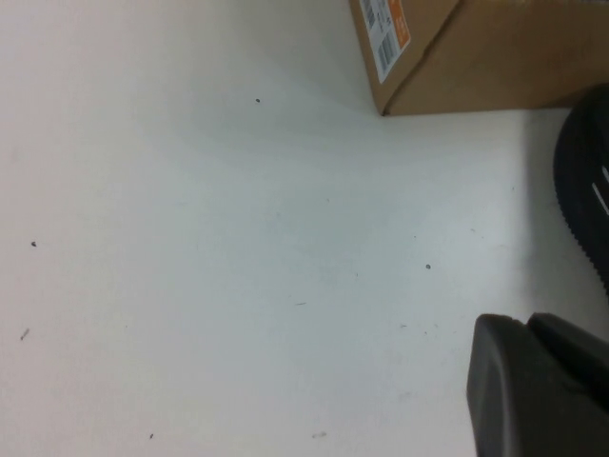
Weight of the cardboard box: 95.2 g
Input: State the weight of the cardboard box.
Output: 95.2 g
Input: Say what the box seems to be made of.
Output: It seems to be made of cardboard.
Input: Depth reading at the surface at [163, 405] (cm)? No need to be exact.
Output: Roughly 32 cm.
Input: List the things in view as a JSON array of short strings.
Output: ["cardboard box", "printed label", "white surface", "black object at the right edge", "dark gripper fingers"]
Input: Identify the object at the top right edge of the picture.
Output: It is a brown box with a printed label on its side.
